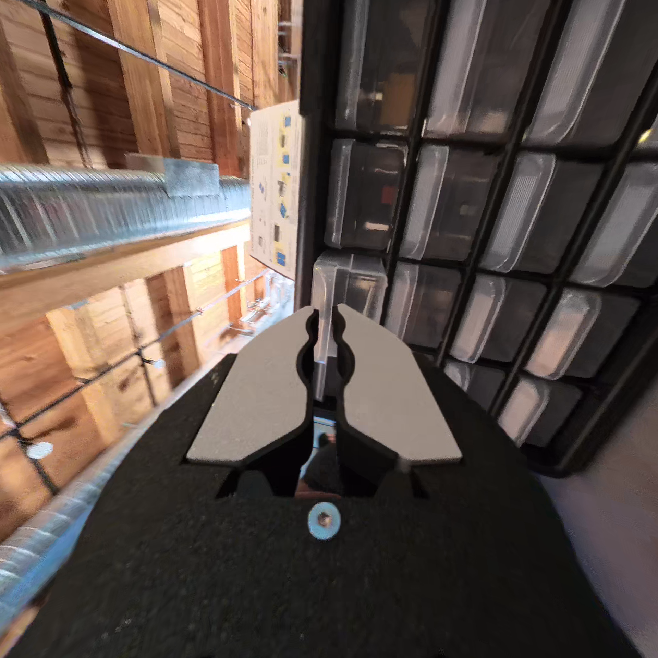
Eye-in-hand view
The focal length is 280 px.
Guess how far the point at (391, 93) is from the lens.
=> 0.14 m
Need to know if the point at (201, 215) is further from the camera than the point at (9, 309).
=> yes
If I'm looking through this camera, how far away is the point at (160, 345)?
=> 3.55 m
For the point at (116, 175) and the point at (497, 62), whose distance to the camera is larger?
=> the point at (116, 175)
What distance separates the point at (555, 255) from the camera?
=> 0.15 m
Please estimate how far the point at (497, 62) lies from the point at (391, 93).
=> 0.05 m
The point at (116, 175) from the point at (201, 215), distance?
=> 0.79 m
